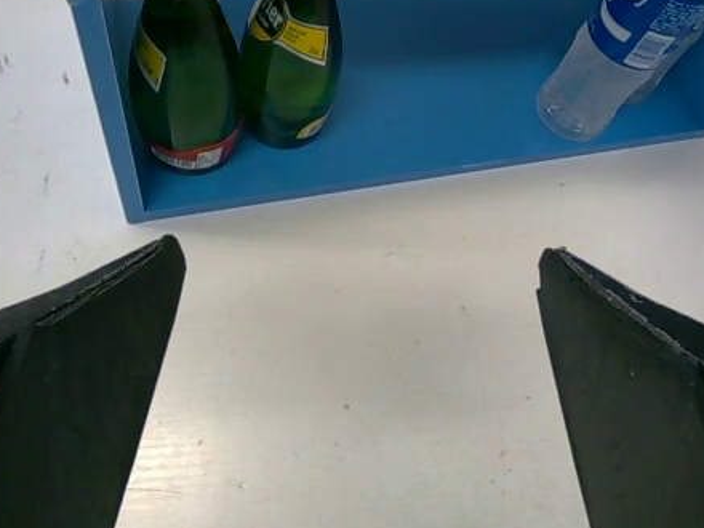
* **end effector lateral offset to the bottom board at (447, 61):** Right 57 millimeters.
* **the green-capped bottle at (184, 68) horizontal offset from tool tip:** Left 107 millimeters.
